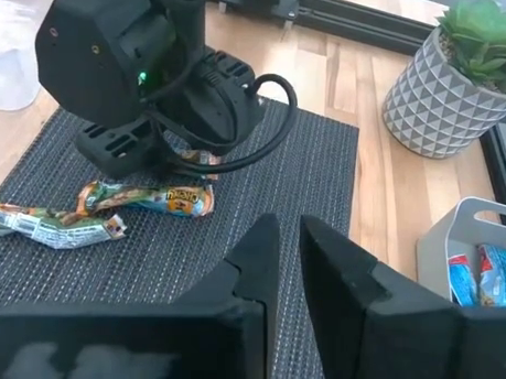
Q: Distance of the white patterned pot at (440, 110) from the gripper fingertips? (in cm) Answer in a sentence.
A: Distance from the claw tips to the white patterned pot at (440, 110) is estimated at 38.8 cm.
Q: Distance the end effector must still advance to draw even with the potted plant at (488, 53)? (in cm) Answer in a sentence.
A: In the pointing direction, the distance still to close between the jaws and the potted plant at (488, 53) is 31.0 cm.
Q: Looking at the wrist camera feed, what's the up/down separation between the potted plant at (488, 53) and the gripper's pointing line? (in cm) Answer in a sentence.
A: Seen from the wrist camera, the potted plant at (488, 53) sits off the gripper axis vertically, at 4.9 cm up.
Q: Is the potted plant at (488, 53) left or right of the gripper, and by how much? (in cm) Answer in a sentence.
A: In the left-right direction, the potted plant at (488, 53) is displaced from the claw by 24.6 cm right.
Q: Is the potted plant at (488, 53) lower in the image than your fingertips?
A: No.
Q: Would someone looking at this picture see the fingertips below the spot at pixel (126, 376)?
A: No.
